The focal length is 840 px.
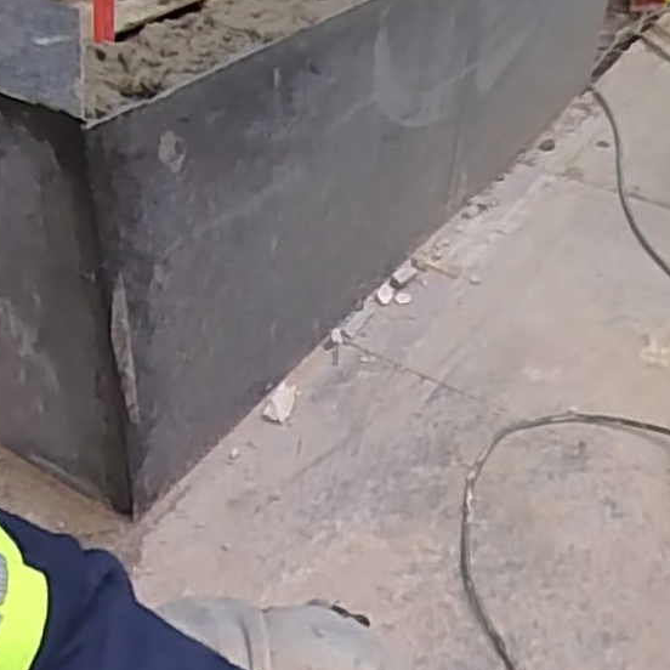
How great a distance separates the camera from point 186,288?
2.376 feet

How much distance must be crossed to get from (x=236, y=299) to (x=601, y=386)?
0.47 metres

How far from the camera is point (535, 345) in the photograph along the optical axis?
1.06m

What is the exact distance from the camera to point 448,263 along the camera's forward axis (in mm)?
1206

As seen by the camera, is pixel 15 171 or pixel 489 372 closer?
pixel 15 171

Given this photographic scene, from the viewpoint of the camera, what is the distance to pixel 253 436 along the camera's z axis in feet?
2.97

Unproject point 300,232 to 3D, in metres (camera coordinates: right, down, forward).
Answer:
(-0.036, -0.107, 0.862)

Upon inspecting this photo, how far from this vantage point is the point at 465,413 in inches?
37.66

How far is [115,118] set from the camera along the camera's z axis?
22.85 inches

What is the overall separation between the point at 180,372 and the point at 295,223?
19.5 centimetres

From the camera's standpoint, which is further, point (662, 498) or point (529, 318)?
point (529, 318)

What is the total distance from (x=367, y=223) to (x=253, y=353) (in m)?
0.25

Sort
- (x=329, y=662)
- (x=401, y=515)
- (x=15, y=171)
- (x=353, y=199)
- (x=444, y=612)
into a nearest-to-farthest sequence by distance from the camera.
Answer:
(x=329, y=662)
(x=15, y=171)
(x=444, y=612)
(x=401, y=515)
(x=353, y=199)

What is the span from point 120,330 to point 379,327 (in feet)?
1.48

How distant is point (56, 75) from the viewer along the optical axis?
613mm

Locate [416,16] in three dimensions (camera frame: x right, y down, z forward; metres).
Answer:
(0.099, -0.385, 0.986)

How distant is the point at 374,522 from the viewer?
2.717ft

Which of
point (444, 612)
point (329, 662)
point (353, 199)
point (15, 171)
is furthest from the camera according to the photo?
point (353, 199)

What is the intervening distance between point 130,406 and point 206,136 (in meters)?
0.24

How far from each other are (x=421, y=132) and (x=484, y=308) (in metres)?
0.25

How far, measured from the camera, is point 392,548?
0.81 meters

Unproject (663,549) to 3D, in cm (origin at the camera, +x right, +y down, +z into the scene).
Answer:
(31.7, 20.6, 82.1)

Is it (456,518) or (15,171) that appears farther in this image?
(456,518)
